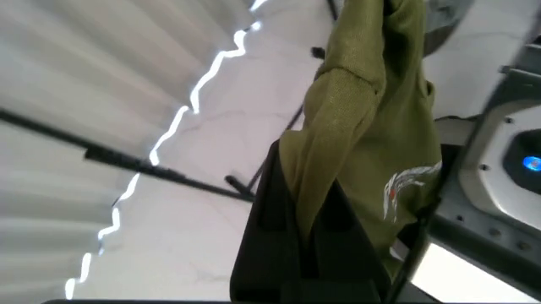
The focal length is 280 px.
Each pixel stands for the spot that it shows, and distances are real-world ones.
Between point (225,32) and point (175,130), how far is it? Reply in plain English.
In the real scene, point (175,130) and point (225,32) are separated by 59.1 cm, point to point.
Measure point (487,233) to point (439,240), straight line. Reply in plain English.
In the real scene, point (487,233) and point (439,240) are separated by 5.3 cm, point to point.
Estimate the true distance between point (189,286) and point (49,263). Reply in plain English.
Going straight from point (189,286) to point (49,263) covers 75.3 cm.
